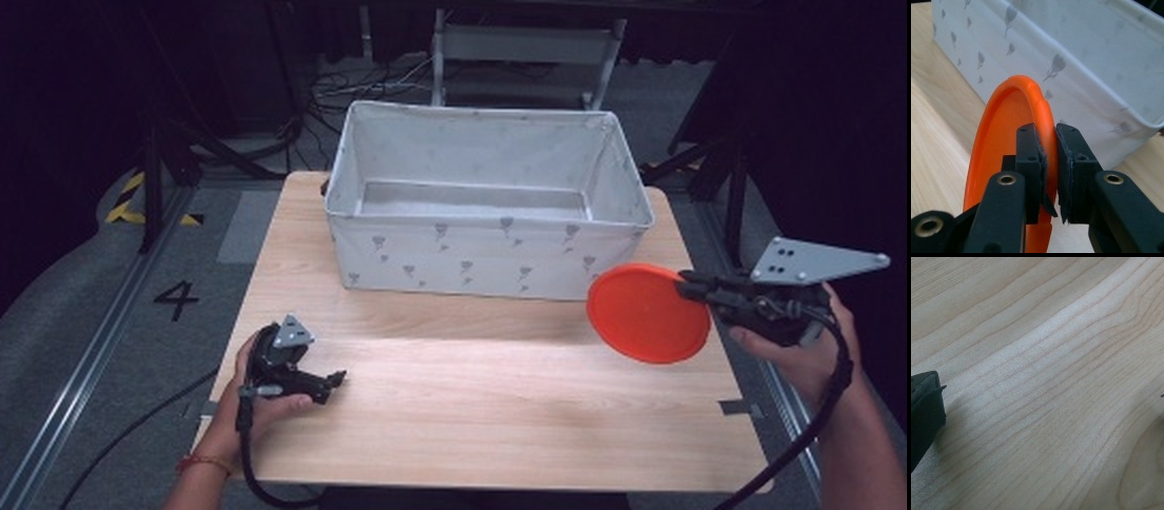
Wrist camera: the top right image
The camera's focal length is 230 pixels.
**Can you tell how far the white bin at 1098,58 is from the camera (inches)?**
20.7

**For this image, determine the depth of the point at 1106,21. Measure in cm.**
48.0

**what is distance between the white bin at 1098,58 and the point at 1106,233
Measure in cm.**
50.7

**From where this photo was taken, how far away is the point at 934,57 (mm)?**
474

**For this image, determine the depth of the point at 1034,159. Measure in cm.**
8.1

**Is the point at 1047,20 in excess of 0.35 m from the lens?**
Yes

